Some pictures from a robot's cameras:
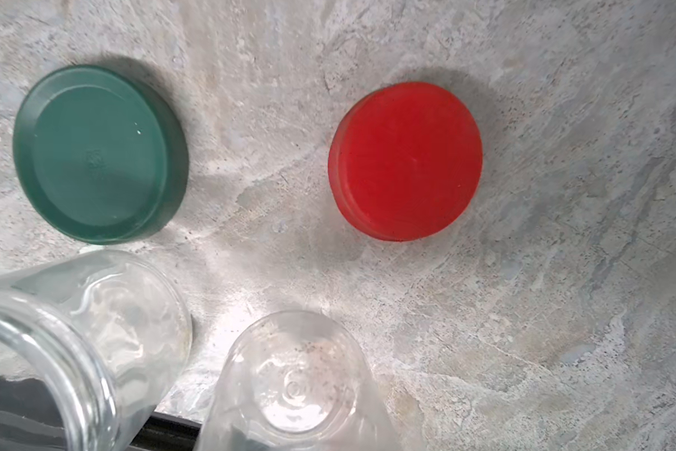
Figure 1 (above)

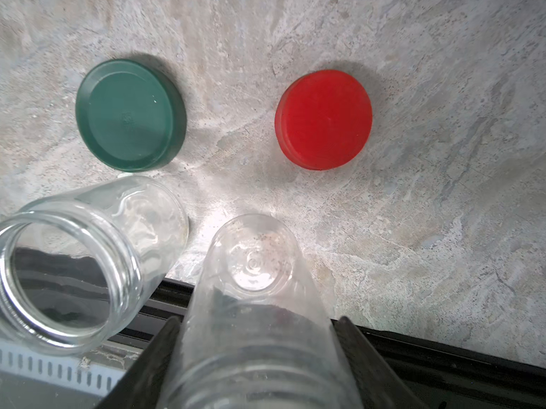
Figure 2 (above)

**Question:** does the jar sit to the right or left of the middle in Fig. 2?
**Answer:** Left.

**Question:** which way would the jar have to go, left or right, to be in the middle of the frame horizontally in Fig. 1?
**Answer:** Right.

